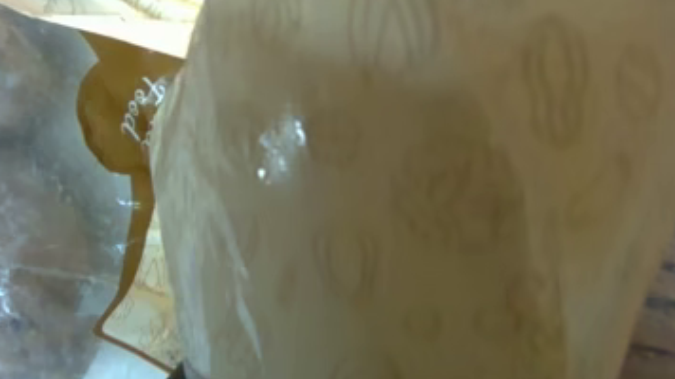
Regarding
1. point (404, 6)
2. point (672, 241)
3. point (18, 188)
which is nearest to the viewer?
point (404, 6)

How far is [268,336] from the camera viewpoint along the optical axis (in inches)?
2.51

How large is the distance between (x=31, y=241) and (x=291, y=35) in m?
0.08

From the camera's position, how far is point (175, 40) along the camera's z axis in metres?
0.10

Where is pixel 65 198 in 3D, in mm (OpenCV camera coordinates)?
(-48, 1, 112)

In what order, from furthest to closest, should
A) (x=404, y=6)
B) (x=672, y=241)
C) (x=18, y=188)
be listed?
1. (x=18, y=188)
2. (x=672, y=241)
3. (x=404, y=6)

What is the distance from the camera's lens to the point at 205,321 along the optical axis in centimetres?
6.9

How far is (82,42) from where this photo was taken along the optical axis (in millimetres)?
106

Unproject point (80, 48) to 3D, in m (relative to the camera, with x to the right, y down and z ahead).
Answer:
(-0.044, -0.024, 0.106)

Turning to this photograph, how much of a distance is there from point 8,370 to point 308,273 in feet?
0.29

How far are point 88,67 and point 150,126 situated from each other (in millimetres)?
16

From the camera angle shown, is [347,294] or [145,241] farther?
[145,241]

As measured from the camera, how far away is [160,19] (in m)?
0.10

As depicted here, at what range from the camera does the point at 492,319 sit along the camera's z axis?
60 millimetres

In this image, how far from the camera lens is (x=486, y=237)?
0.06m

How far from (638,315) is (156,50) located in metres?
0.09

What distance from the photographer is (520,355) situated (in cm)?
6.1

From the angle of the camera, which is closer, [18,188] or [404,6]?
[404,6]

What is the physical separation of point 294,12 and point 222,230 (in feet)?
0.08

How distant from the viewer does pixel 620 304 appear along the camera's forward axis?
0.09 metres

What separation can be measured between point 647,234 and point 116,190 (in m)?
0.09

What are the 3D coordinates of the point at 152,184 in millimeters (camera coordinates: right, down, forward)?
(-29, -1, 100)
